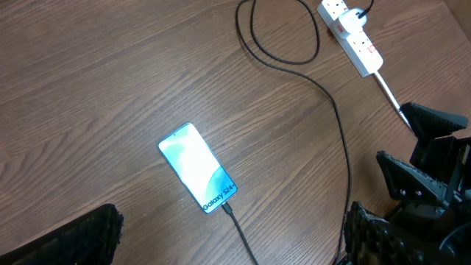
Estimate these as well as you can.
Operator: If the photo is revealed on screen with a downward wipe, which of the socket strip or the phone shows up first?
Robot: the socket strip
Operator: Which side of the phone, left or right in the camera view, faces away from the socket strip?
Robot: left
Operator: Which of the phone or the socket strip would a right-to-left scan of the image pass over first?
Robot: the socket strip
